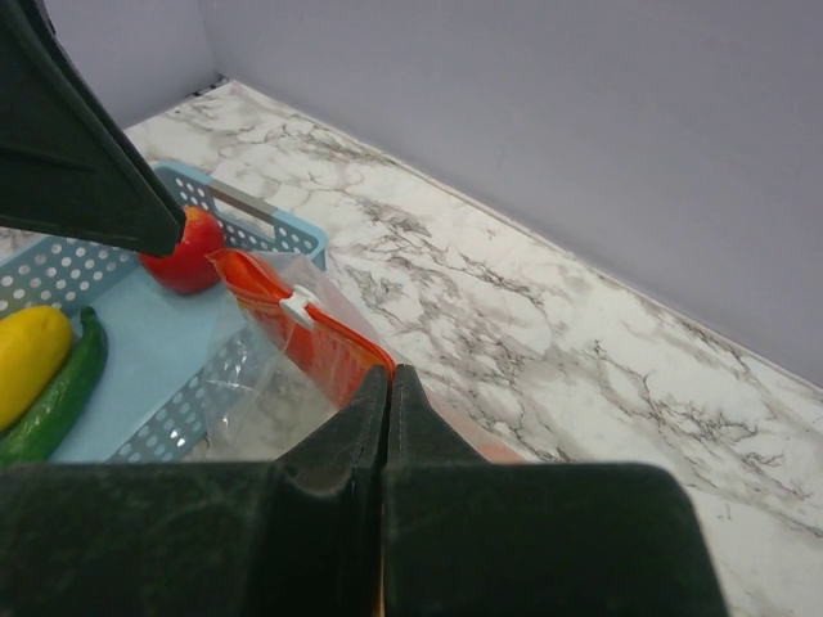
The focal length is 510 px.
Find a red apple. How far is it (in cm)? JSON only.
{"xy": [184, 273], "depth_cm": 46.5}
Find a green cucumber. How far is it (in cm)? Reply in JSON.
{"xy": [46, 423], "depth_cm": 38.2}
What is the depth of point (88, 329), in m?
0.441
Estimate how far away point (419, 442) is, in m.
0.089
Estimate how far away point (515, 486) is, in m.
0.033
